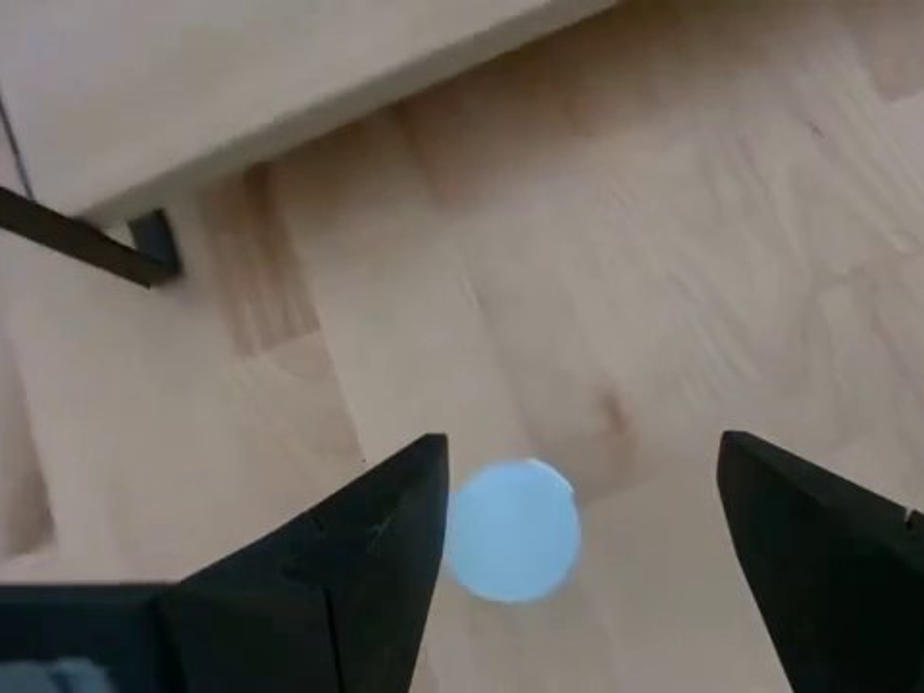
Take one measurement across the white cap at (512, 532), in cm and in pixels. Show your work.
Real size ~ 2.6 cm
Opposite edges: (512, 461), (512, 603)
Size in pixels = 603 - 461 = 142 px
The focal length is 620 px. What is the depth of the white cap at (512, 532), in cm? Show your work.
Distance from the camera = focal length * real size / size in pixels = 620 * 2.6 / 142 = 11.4 cm
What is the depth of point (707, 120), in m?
0.194
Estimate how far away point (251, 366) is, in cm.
18.9
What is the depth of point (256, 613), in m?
0.046
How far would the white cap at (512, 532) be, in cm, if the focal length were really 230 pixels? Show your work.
Distance from the camera = focal length * real size / size in pixels = 230 * 2.6 / 142 = 4.2 cm
